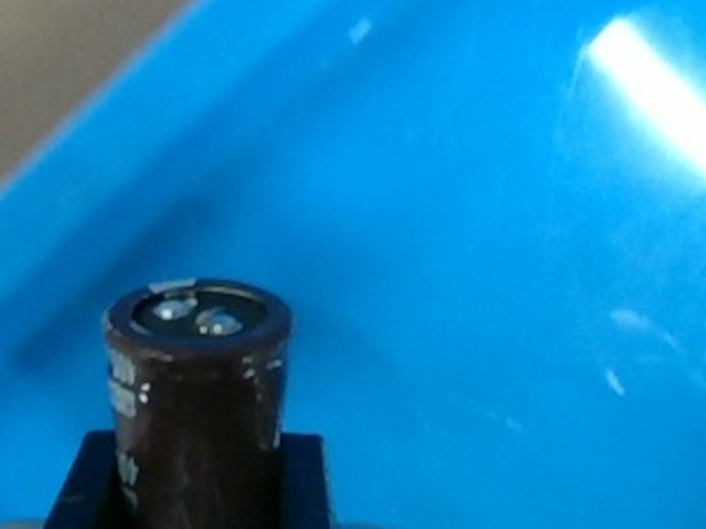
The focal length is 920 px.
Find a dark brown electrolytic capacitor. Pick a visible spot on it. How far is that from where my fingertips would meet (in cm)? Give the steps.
Where the fingertips would meet: pixel (202, 519), depth ≈ 16.4 cm
Dark brown electrolytic capacitor: pixel (196, 346), depth ≈ 13.3 cm
Ahead = object depth − fingertip depth = 13.3 − 16.4 = -3.1 cm
Right of the fingertips ≈ 0.1 cm
Down from the fingertips ≈ -3.7 cm
Distance = √(ahead² + right² + down²) = √((-3.1)² + 0.1² + (-3.7)²) = 4.8 cm
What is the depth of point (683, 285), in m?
0.18
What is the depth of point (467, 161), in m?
0.17
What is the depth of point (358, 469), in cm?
19.2
